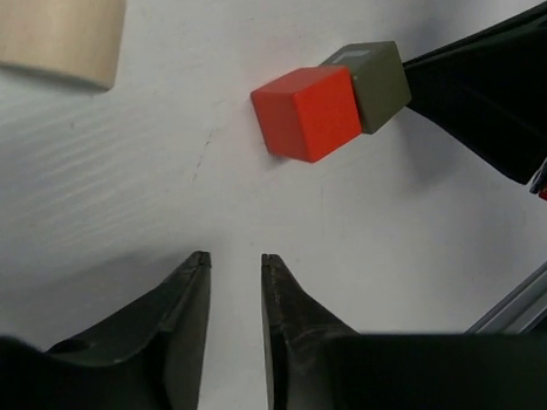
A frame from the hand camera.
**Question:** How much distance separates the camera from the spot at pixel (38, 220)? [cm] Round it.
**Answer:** 16 centimetres

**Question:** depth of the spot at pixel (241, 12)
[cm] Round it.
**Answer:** 18 centimetres

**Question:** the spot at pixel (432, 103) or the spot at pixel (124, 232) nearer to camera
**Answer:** the spot at pixel (124, 232)

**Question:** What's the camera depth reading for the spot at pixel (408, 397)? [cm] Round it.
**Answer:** 3 centimetres

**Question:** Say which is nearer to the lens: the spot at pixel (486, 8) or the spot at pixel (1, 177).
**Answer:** the spot at pixel (1, 177)

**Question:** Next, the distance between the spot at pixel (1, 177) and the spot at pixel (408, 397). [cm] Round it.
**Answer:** 15 centimetres

